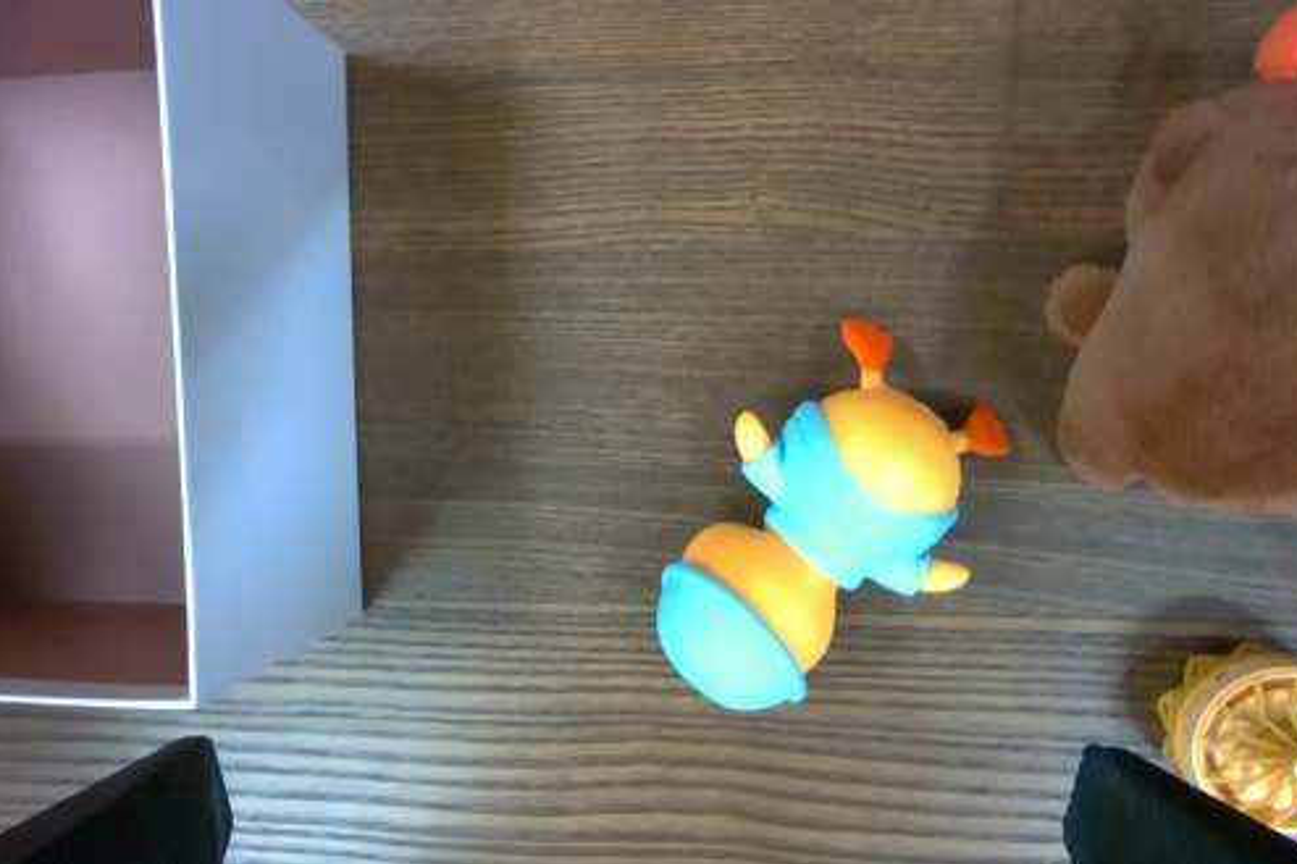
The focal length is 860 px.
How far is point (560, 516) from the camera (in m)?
0.285
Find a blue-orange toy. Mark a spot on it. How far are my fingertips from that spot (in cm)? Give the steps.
Where the fingertips would meet: at (652, 782), depth ~ 9.5 cm
Blue-orange toy: at (857, 474), depth ~ 22.6 cm
Forward = object depth - fingertip depth = 22.6 - 9.5 = 13.1 cm
Right of the fingertips ~ 5.4 cm
Down from the fingertips ~ -3.4 cm
Total distance = sqrt(forward**2 + right**2 + down**2) = sqrt(13.1**2 + 5.4**2 + (-3.4)**2) = 14.6 cm
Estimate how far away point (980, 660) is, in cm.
27.3
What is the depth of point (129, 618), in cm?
28.3
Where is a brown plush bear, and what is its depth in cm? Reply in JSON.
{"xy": [1282, 389], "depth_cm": 18.3}
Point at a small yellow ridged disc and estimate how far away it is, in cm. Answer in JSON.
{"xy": [1272, 731], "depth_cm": 24.1}
